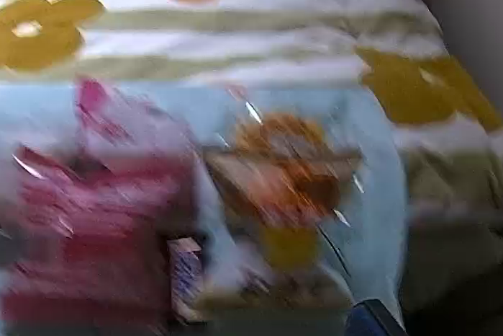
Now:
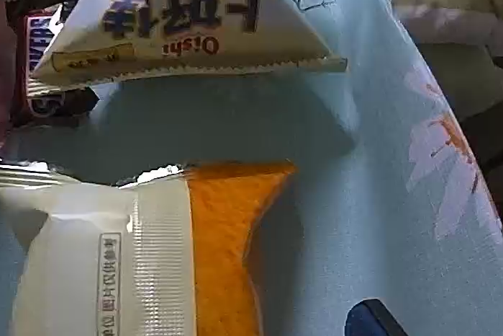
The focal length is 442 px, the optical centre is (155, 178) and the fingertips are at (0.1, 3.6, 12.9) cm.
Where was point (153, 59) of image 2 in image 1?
[260, 309]
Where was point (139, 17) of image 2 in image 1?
[259, 291]
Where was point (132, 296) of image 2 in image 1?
out of view
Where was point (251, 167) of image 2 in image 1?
out of view
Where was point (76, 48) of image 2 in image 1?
[221, 300]
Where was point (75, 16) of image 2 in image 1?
[221, 279]
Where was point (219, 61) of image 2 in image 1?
[294, 311]
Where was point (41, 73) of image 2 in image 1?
[194, 305]
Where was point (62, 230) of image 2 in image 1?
out of view
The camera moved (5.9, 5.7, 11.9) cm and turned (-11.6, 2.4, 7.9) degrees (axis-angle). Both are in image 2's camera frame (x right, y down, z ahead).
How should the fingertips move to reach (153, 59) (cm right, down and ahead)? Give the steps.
Match in image 1: (260, 309)
Lens distortion: too large to triangulate
Depth by eye ~ 14.4 cm
Right of the camera = (x - centre x) * depth / focal length = (153 - 155) * 14.4 / 442 = -0.1 cm
Down from the camera = (y - centre y) * depth / focal length = (59 - 178) * 14.4 / 442 = -3.9 cm
From the fingertips = (right, down, depth) - fingertips = (-0.1, -3.9, 14.4) - (0.1, 3.6, 12.9) = (-0.2, -7.5, 1.5) cm
Between the fingers? no
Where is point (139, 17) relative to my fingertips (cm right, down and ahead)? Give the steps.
Match in image 1: (259, 291)
Lens distortion: too large to triangulate
Depth by eye ~ 13.4 cm
Right of the camera ~ -0.5 cm
Down from the camera ~ -5.1 cm
From the fingertips = (right, down, depth) - fingertips = (-0.5, -5.1, 13.4) - (0.1, 3.6, 12.9) = (-0.6, -8.7, 0.5) cm
Between the fingers? no
